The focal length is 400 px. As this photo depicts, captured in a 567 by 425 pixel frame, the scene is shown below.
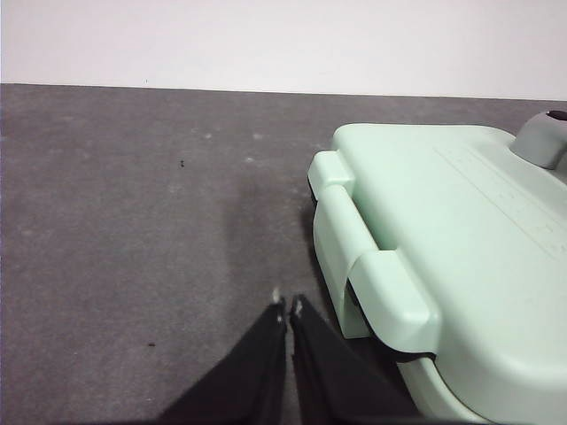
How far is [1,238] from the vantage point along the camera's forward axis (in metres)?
0.314

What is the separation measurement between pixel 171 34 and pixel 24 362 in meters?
0.530

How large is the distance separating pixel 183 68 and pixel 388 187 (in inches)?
19.86

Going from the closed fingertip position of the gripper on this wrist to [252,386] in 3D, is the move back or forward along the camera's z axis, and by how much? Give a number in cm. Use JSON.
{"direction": "back", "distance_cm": 4.7}

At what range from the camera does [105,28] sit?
0.596 m

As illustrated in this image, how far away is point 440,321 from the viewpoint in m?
0.177

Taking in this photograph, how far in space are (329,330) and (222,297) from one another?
196mm

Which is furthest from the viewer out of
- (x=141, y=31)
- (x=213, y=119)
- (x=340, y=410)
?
(x=141, y=31)

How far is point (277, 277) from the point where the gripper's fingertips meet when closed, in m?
0.181

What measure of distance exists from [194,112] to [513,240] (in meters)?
0.474

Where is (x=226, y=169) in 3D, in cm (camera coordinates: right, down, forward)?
(-7.0, -4.8, 44.1)

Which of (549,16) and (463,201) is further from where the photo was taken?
(549,16)

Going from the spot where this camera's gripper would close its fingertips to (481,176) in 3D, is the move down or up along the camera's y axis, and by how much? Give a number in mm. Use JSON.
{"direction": "up", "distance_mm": 55}

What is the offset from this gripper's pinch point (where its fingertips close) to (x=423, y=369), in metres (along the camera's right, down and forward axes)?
(0.060, 0.042, 0.061)

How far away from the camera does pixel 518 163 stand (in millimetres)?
299

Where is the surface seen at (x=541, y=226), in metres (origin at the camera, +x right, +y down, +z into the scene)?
(0.142, 0.007, 0.228)

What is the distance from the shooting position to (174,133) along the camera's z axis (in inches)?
20.15

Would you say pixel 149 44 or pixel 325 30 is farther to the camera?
pixel 325 30

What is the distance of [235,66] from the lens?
0.662 meters

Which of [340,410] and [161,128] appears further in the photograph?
[161,128]

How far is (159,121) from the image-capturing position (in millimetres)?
541

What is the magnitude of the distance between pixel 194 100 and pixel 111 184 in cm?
27.7

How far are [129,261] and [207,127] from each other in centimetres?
28.0

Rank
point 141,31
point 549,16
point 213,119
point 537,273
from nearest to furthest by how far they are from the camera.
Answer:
point 537,273
point 213,119
point 141,31
point 549,16

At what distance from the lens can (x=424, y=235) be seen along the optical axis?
0.701 ft

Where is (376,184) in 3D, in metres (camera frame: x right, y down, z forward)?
(0.056, -0.018, 0.261)

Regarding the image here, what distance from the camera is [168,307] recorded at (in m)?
0.270
